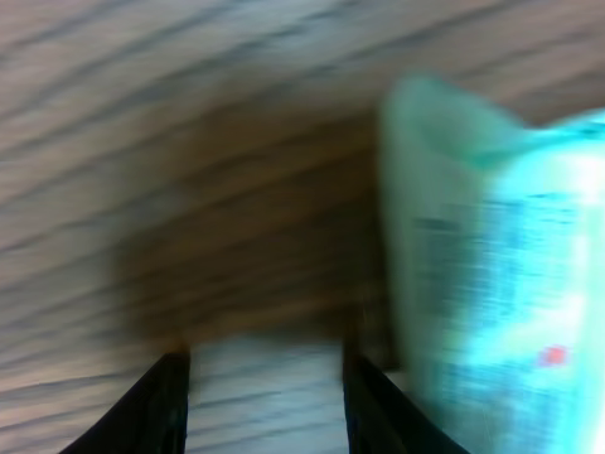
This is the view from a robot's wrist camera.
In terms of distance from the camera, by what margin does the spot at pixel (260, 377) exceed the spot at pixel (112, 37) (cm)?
2.1 cm
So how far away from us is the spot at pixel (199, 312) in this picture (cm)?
9.3 cm
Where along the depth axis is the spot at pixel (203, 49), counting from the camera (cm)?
7.9 cm
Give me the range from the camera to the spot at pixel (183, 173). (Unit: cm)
8.5 cm
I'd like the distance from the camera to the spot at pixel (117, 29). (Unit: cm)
7.7 cm
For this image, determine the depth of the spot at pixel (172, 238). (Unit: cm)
8.8 cm
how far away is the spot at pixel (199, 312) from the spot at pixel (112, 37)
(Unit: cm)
6.0 cm
